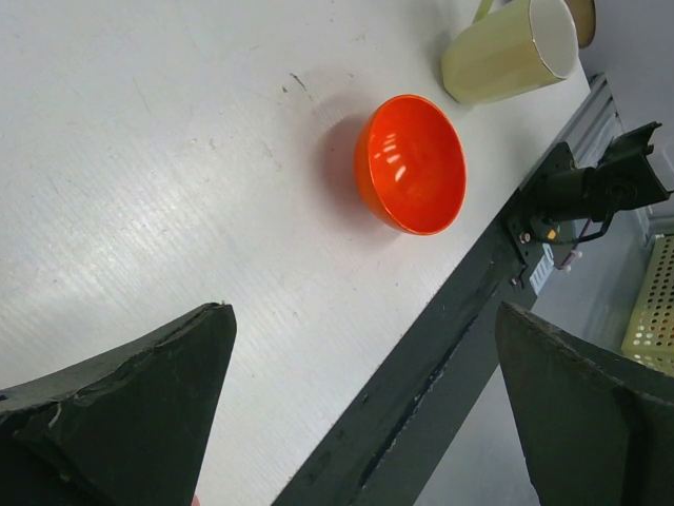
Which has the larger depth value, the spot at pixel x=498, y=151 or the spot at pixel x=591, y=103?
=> spot at pixel x=591, y=103
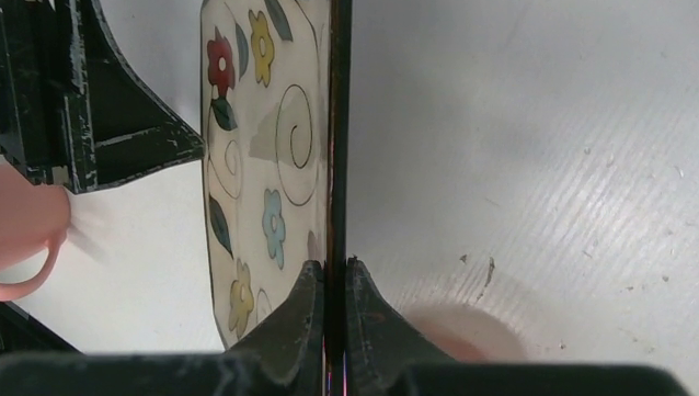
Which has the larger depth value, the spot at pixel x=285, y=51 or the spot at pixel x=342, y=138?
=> spot at pixel x=285, y=51
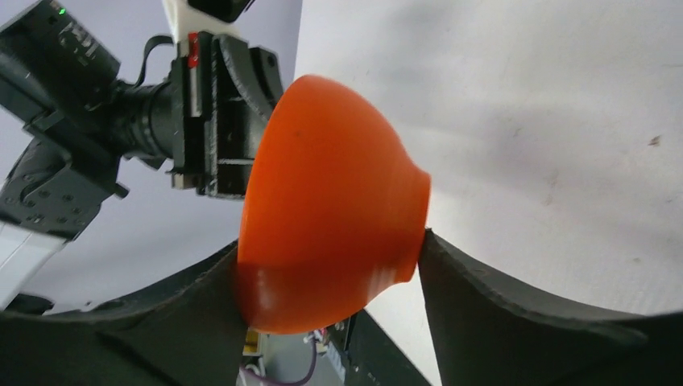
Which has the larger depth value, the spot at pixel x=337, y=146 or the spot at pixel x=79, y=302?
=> spot at pixel x=79, y=302
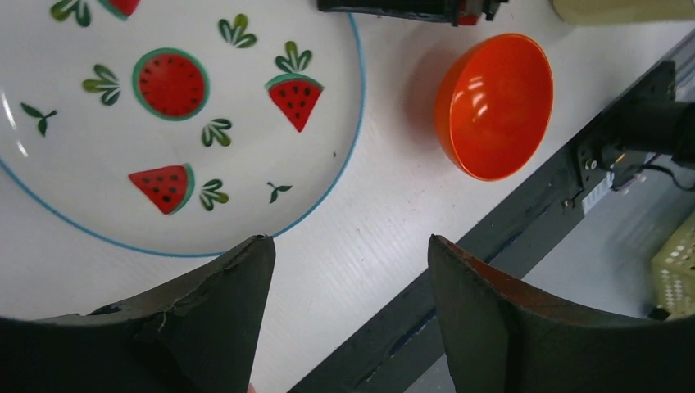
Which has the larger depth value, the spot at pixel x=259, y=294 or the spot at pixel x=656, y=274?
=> spot at pixel x=656, y=274
